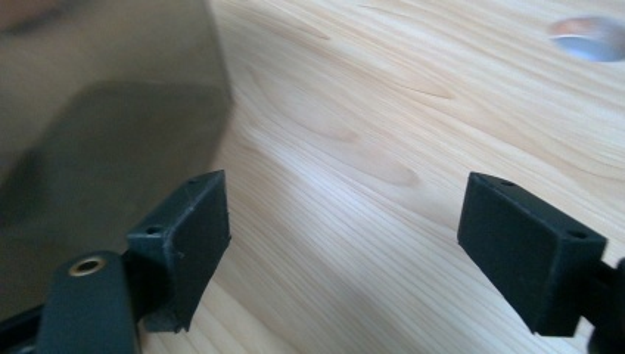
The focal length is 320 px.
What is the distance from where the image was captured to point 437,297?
0.135 meters

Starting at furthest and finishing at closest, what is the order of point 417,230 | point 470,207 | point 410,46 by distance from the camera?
point 410,46
point 417,230
point 470,207

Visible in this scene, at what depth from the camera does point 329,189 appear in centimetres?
16.7

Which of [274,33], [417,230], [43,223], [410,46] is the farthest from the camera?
[274,33]

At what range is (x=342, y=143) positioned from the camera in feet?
0.598

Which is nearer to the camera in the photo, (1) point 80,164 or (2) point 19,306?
(2) point 19,306

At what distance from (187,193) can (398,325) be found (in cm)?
9.9

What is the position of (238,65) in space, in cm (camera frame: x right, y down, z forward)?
(-5.3, -7.9, 22.8)

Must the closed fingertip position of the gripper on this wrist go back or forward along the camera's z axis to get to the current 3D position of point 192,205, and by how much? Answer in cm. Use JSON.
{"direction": "back", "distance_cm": 3.3}

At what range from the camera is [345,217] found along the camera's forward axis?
0.158 metres

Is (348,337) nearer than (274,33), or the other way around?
(348,337)

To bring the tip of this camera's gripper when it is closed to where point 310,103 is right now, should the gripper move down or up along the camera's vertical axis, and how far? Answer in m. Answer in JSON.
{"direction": "up", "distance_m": 0.052}

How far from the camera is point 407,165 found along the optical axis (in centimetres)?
17.0

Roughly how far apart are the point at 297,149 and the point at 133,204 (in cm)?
9.4

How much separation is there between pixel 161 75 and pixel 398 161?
17.7cm

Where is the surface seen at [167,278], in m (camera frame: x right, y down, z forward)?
(-0.032, 0.022, 0.070)

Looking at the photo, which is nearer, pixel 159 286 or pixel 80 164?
pixel 159 286

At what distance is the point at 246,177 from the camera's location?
176 millimetres

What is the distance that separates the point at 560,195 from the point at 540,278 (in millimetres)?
109

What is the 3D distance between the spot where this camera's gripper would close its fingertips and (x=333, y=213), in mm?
49

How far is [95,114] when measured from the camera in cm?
21.4

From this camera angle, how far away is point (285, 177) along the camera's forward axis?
0.571 ft

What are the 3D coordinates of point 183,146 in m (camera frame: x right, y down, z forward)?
(-0.077, -0.018, 0.192)

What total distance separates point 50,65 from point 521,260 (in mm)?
324

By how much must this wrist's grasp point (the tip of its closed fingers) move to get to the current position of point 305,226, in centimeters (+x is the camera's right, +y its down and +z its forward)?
(-1.2, 1.8, 4.5)

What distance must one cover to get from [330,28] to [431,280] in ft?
0.625

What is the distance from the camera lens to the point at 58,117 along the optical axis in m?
0.216
